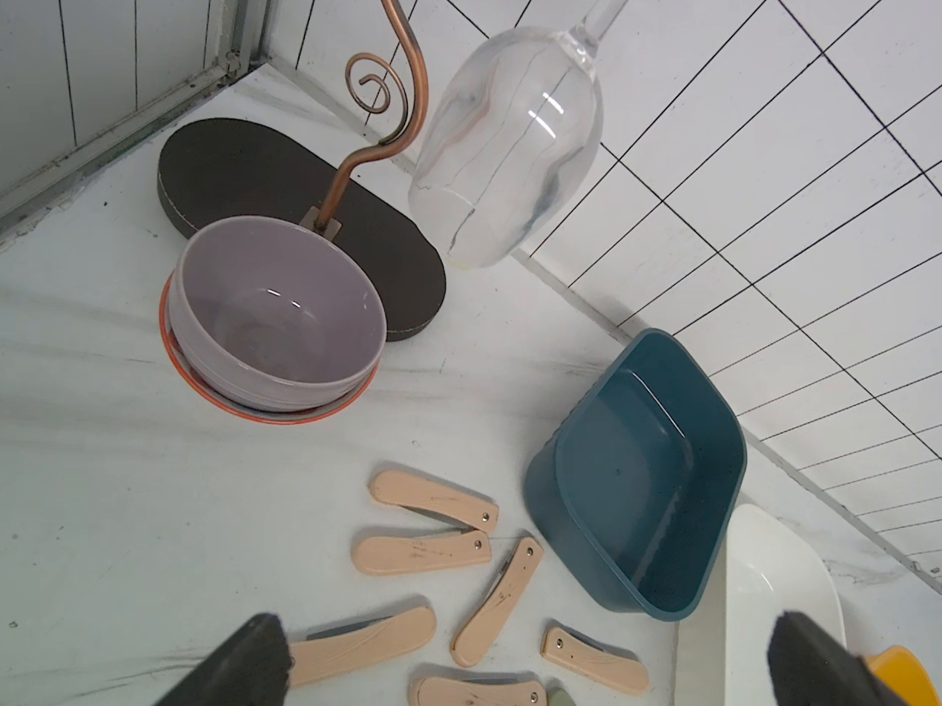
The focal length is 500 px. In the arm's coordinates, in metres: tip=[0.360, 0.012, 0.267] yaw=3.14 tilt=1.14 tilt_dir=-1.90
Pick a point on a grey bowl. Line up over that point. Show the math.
Grey bowl: at (276, 305)
Going straight down, the gripper lands at: (249, 675)
Offset right in the image ~ -0.041 m (measured in the arm's xy plane; from this camera angle, the point appears right of the landing spot)
Offset up in the image ~ 0.188 m
Image right, in the arm's axes = (cos(yaw), sin(yaw)) = (cos(3.14), sin(3.14)) = (-1.000, 0.002)
Image up, in the arm's axes = (-sin(yaw), cos(yaw)) = (-0.002, -1.000)
Move = offset right * image right + offset up * image up = -0.041 * (-1.000, 0.002) + 0.188 * (-0.002, -1.000) = (0.041, -0.188) m
Target = tip + move = (0.360, 0.012) + (0.041, -0.188) = (0.401, -0.176) m
Length of the move = sqrt(0.041**2 + (-0.188)**2) = 0.192 m
Lined up already (within 0.02 m)? 0.192 >= 0.02, so no
